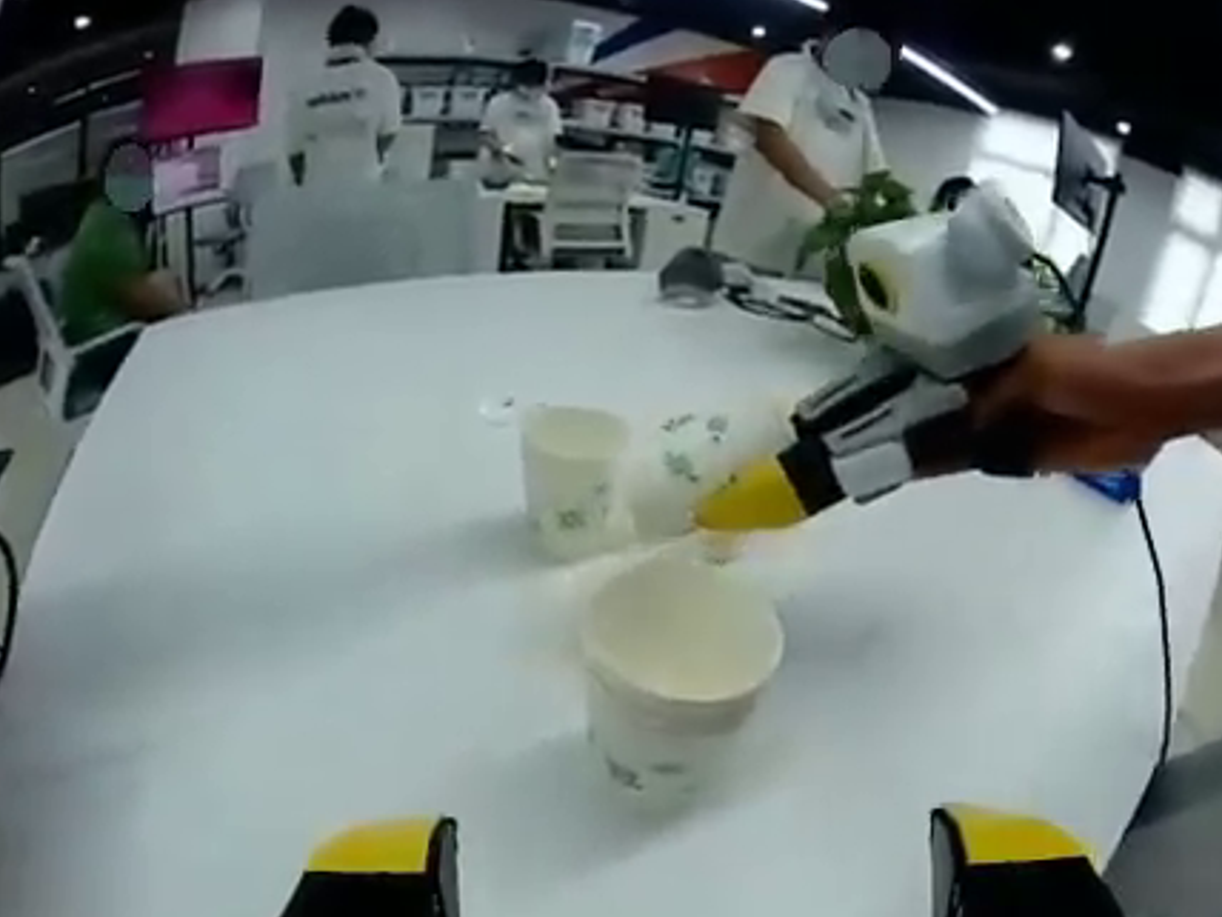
**Of the cup at x=678, y=641 and the potted plant, which is a longer way from the camera?**
the potted plant

**The cup at x=678, y=641 width?**
about 7.0 centimeters

